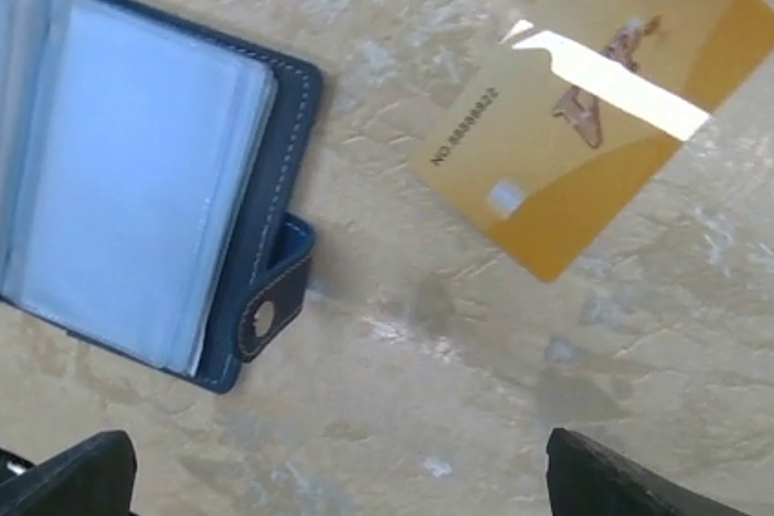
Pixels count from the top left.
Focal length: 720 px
Say right or left: where are the gripper jaws relative to the amber credit card in the photo? -> left
To get the wallet over to the amber credit card, would it have to go right or left in the image? -> right
With the amber credit card as the fixed target, is the wallet moved down or up in the image? -> up
